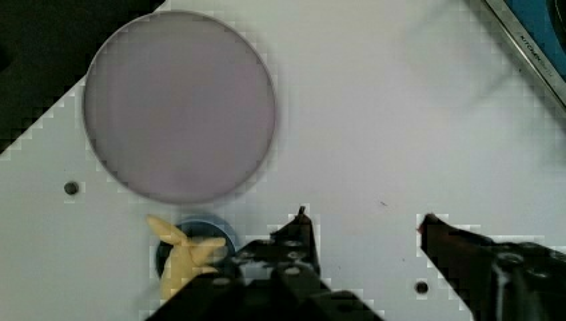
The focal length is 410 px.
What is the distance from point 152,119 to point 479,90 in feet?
1.399

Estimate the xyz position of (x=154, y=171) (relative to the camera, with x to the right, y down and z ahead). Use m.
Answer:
(-0.167, 0.019, 0.510)

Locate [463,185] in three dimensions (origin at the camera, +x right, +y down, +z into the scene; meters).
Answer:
(0.228, 0.038, 0.541)

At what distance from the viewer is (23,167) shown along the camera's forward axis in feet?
1.754

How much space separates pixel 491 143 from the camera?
0.545 metres

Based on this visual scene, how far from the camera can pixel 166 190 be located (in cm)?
50.9

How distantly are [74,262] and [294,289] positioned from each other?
52.3cm

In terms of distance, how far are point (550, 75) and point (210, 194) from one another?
1.519 feet

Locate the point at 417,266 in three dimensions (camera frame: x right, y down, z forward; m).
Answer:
(0.165, 0.142, 0.532)

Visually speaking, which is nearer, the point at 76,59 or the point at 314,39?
the point at 314,39

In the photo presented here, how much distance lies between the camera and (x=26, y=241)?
1.736 ft

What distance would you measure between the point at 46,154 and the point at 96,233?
0.400 feet

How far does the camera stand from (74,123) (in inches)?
21.30

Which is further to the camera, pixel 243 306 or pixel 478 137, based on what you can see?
pixel 478 137

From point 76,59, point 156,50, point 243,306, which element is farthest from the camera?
point 76,59

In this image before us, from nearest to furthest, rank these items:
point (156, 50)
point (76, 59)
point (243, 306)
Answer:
point (243, 306) → point (156, 50) → point (76, 59)

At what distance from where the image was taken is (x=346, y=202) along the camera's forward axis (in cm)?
53.8

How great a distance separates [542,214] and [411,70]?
25.3 cm

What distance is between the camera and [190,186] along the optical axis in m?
0.512

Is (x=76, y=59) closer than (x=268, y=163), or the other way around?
(x=268, y=163)

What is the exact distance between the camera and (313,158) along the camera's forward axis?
21.32 inches

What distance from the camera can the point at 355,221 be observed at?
1.759 ft

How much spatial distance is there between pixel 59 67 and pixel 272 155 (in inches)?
34.02
